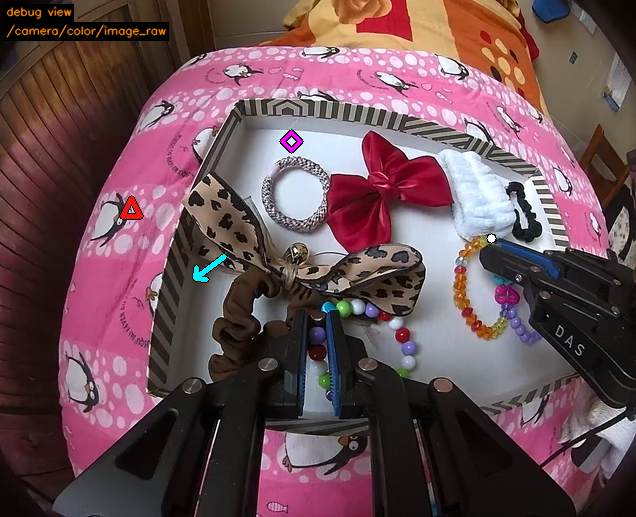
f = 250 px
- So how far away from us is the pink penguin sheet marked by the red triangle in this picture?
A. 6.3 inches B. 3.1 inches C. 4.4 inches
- A
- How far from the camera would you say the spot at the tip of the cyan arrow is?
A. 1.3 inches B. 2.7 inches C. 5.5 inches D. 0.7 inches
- C
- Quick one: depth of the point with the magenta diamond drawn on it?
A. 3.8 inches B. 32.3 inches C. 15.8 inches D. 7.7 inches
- D
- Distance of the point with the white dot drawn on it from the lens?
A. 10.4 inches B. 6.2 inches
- B
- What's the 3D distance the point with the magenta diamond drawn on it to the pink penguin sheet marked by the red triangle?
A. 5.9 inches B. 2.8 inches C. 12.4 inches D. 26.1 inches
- A
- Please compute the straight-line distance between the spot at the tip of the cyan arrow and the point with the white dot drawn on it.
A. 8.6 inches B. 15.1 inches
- A
